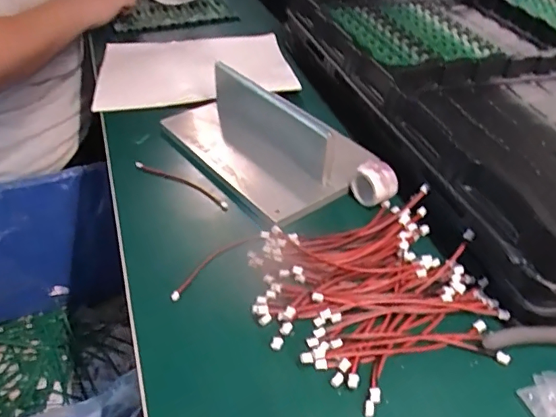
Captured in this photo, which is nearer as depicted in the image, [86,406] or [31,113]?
[86,406]

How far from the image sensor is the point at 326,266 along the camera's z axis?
373mm

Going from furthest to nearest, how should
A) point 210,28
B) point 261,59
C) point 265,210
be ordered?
point 210,28 → point 261,59 → point 265,210

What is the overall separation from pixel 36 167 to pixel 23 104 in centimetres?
10.4

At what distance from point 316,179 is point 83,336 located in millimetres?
531

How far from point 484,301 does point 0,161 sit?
27.48 inches

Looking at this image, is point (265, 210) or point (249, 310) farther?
point (265, 210)

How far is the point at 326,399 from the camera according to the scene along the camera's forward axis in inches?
11.80

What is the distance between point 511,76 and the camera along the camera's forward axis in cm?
52.4

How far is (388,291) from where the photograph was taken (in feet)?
1.163

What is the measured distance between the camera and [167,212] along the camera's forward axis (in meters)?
0.428

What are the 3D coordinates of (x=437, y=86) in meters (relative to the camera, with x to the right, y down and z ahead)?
(0.162, -0.124, 0.497)

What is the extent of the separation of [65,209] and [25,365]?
0.788 ft

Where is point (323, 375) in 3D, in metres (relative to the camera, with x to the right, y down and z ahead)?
(0.029, 0.106, 0.309)

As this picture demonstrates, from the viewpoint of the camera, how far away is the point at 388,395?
0.301 metres

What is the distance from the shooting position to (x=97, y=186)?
704mm

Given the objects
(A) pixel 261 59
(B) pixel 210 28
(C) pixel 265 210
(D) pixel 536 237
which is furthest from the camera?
(B) pixel 210 28

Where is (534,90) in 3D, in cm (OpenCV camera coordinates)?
(27.0, -12.5, 51.4)

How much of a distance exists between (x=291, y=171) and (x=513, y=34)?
0.387 m

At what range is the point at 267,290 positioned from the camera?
35.5cm

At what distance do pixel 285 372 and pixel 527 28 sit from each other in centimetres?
54.5

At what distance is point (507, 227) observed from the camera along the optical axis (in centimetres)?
33.2

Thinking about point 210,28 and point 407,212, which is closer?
point 407,212
